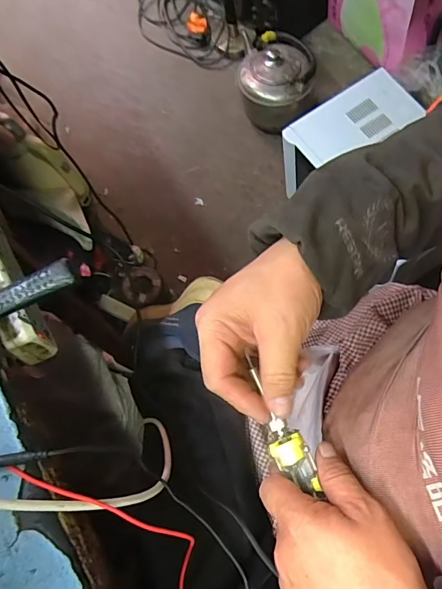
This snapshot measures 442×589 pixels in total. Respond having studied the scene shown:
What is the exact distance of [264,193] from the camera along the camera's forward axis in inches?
53.99

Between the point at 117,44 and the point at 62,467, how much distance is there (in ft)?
5.014

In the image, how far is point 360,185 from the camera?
302 mm

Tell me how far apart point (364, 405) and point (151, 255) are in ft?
3.602

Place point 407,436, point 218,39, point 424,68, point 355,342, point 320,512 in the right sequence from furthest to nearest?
1. point 218,39
2. point 424,68
3. point 355,342
4. point 407,436
5. point 320,512

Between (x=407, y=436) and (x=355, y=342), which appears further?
(x=355, y=342)

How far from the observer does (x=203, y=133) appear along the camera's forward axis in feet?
5.006

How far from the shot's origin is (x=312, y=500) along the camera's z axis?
240mm

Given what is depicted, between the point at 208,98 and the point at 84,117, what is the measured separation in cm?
40.8

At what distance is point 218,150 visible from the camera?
4.840 ft

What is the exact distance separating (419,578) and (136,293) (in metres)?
1.088

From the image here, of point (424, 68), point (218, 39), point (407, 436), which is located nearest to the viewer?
point (407, 436)

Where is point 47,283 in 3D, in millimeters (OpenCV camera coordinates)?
(-122, -2, 347)

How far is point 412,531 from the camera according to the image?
9.11 inches

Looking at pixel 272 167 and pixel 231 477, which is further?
pixel 272 167

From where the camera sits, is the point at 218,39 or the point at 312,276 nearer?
the point at 312,276

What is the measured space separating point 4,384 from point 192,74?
152.5 centimetres

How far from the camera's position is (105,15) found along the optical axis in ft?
5.996

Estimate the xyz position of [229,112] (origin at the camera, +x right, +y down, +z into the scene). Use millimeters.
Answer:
(61, -586, 1522)

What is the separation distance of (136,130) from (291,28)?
665 mm

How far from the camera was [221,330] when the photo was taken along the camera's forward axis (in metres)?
0.287

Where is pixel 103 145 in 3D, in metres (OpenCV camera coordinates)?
(-0.343, -0.450, 1.530)

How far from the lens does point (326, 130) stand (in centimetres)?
107.9
